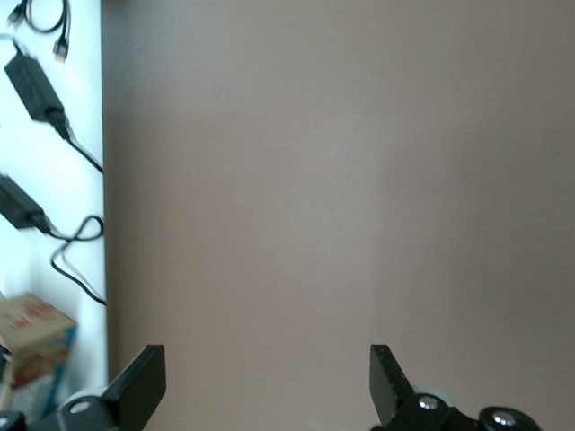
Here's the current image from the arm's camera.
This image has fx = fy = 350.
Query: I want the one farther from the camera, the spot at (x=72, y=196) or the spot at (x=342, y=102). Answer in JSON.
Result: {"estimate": "spot at (x=72, y=196)"}
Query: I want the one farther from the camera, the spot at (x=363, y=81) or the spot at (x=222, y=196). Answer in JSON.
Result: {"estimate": "spot at (x=222, y=196)"}
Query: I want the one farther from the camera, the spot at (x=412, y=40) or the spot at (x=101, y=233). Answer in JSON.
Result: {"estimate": "spot at (x=101, y=233)"}
